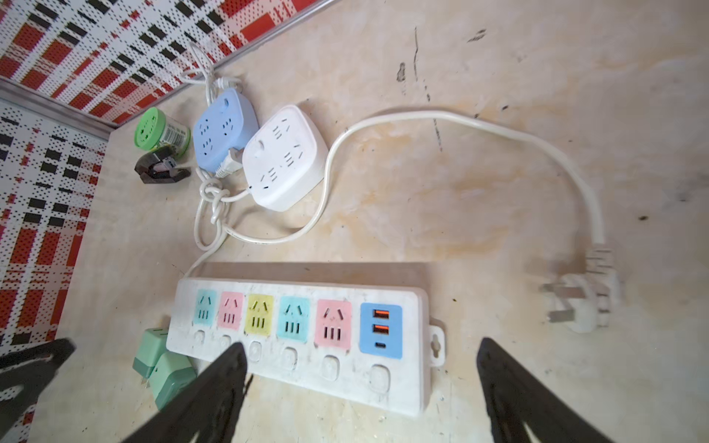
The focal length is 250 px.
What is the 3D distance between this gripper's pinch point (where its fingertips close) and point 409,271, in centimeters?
12.9

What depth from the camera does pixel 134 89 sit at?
0.56m

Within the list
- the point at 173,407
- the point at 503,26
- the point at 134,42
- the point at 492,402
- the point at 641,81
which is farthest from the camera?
the point at 134,42

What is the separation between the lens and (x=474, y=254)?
7.73 inches

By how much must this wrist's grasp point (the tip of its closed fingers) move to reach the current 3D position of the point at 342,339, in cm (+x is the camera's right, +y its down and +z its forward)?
(-1.2, 4.2, 10.3)

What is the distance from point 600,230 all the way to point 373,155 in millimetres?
186

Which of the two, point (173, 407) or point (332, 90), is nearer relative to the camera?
point (173, 407)

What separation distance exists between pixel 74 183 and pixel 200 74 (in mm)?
414

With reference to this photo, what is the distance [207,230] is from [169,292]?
0.348ft

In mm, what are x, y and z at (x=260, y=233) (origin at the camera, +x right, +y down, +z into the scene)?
(-121, 20, 307)

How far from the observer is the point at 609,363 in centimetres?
15.1

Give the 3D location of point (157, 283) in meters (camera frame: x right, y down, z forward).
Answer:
(-0.309, 0.097, 0.381)

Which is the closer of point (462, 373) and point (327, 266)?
point (462, 373)

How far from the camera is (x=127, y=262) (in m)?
0.43

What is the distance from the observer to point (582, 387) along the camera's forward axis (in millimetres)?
154

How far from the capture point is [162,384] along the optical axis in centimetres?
28.5

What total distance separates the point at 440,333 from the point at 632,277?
0.12m

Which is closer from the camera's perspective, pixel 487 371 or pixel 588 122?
pixel 487 371

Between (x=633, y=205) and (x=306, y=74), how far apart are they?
351mm

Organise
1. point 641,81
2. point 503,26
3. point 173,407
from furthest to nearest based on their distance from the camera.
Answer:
point 503,26 → point 641,81 → point 173,407

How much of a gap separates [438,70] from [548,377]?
0.25 metres

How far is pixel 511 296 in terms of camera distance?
180mm

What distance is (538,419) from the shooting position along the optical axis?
0.06 meters

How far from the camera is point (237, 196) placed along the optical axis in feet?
1.03

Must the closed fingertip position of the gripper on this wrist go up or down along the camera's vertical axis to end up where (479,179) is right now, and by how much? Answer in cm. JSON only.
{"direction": "up", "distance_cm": 7.9}

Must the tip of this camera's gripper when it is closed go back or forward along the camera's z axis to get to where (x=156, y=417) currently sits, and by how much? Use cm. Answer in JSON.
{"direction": "back", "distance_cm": 3.3}

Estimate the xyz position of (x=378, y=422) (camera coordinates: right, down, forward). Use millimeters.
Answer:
(16, 156, 200)
